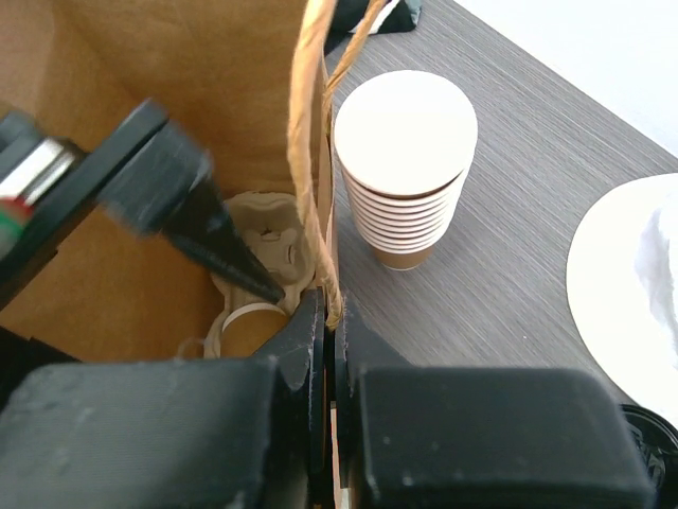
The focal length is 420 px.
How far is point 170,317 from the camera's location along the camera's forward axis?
0.29 metres

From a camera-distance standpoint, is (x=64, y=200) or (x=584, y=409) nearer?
(x=584, y=409)

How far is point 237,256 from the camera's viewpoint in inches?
5.73

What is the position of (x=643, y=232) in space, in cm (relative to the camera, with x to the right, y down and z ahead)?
(27.0, -1.9, 36.6)

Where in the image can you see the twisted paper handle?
(306, 127)

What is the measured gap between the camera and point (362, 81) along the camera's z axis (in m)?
0.54

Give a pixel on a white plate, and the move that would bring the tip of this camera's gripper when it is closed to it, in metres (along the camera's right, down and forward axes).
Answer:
(625, 276), offset (0.266, 0.002, 0.230)

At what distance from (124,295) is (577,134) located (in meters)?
0.49

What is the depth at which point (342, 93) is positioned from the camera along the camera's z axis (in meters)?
0.54

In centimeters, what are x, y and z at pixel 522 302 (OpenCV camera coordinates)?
(18.3, 4.9, 41.5)

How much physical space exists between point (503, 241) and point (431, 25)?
323 mm

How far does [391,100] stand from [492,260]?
23.7 centimetres

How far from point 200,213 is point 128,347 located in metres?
0.17

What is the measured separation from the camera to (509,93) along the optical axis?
1.657 feet

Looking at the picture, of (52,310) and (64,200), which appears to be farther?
(52,310)

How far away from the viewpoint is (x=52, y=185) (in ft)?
0.27

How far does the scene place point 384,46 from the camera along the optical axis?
0.56m

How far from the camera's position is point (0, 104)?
172 mm

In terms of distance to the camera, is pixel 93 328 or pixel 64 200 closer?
pixel 64 200
